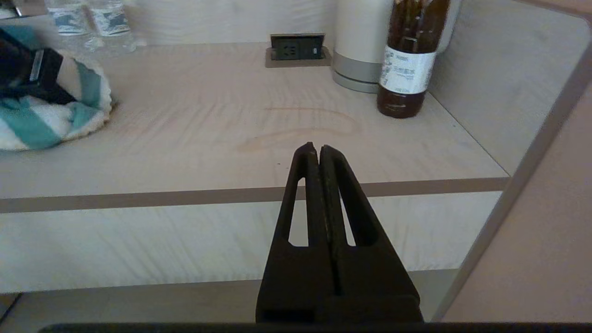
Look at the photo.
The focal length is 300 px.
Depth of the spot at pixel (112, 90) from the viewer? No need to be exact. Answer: The camera is 49 centimetres from the spot at pixel (112, 90).
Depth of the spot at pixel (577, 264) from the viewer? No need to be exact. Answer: The camera is 26 centimetres from the spot at pixel (577, 264).
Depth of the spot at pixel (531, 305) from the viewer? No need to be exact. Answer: The camera is 31 centimetres from the spot at pixel (531, 305).
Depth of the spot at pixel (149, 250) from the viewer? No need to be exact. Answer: The camera is 34 centimetres from the spot at pixel (149, 250).
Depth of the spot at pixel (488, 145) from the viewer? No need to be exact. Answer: The camera is 34 centimetres from the spot at pixel (488, 145).
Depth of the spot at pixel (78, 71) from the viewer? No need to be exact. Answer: The camera is 37 centimetres from the spot at pixel (78, 71).
